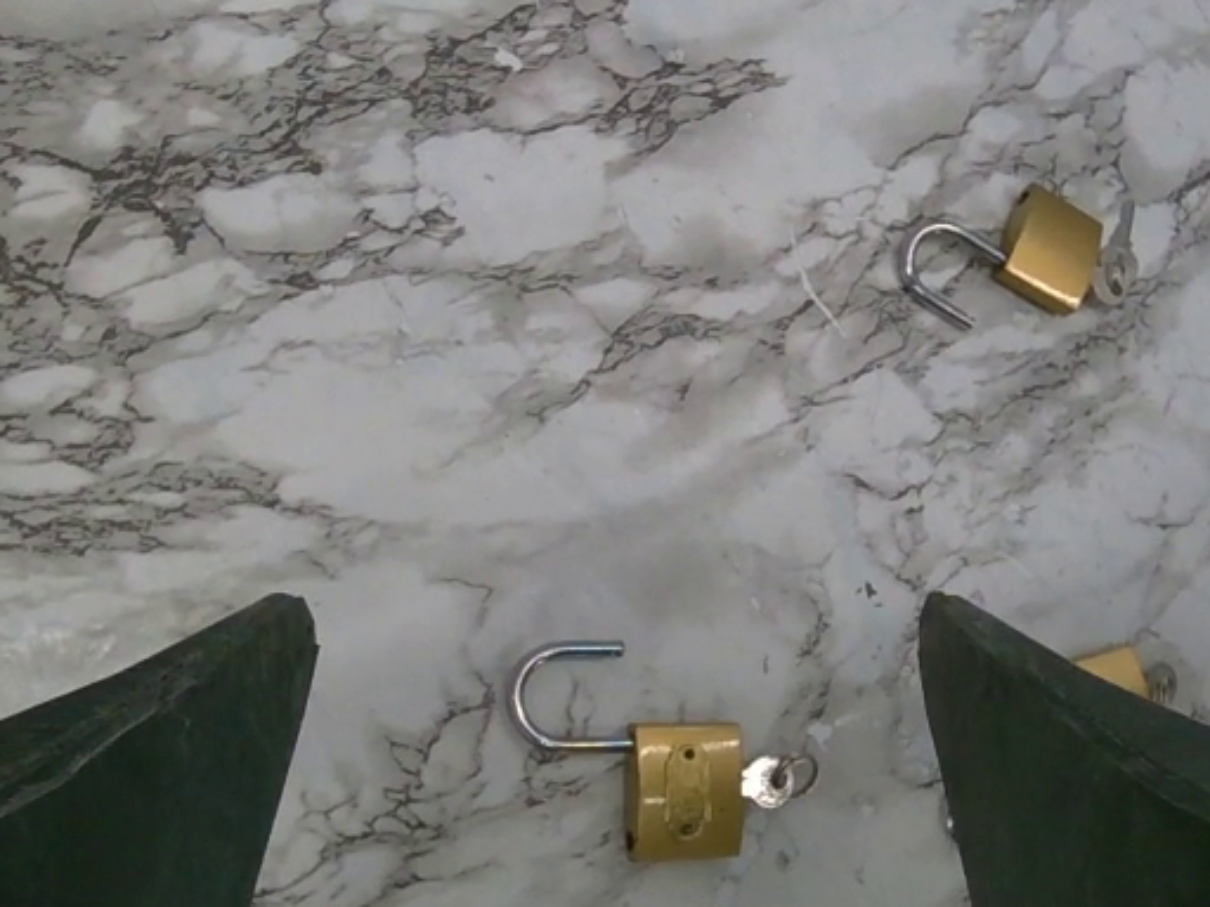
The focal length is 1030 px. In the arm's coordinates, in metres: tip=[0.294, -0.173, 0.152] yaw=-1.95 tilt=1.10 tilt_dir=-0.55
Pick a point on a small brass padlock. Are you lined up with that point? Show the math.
Small brass padlock: pixel (691, 782)
Spot straight below the gripper: (465, 653)
Gap right in the image ≈ 0.061 m
Gap up in the image ≈ -0.035 m
Image right, in the arm's axes = (cos(yaw), sin(yaw)) = (cos(-1.95), sin(-1.95)) = (-0.370, -0.929)
Image up, in the arm's axes = (-sin(yaw), cos(yaw)) = (0.929, -0.370)
Move = gap right × image right + gap up × image up = 0.061 × (-0.370, -0.929) + (-0.035) × (0.929, -0.370) = (-0.055, -0.044) m
Target = tip + move = (0.294, -0.173) + (-0.055, -0.044) = (0.239, -0.217) m
Length of the move = √((-0.055)² + (-0.044)²) = 0.070 m
Lined up (within 0.02 m)? 0.070 ≥ 0.02, so no
